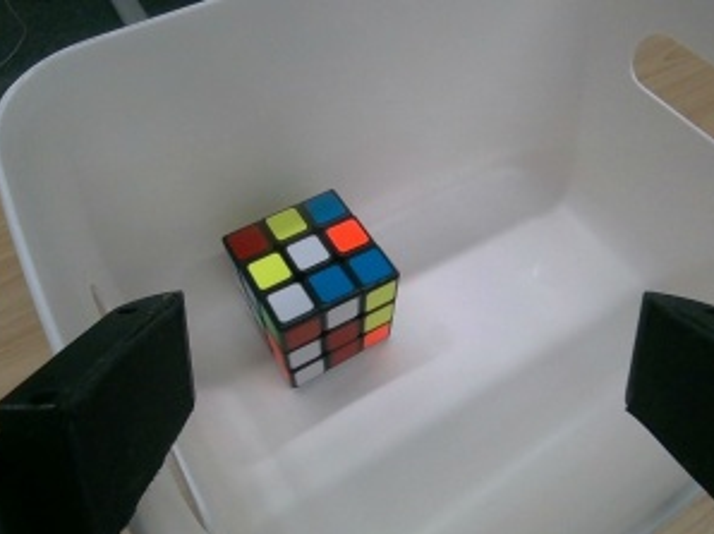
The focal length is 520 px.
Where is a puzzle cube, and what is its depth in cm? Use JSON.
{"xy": [317, 271], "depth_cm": 21.5}
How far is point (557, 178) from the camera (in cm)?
30.8
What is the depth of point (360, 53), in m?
0.212
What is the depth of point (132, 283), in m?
0.216
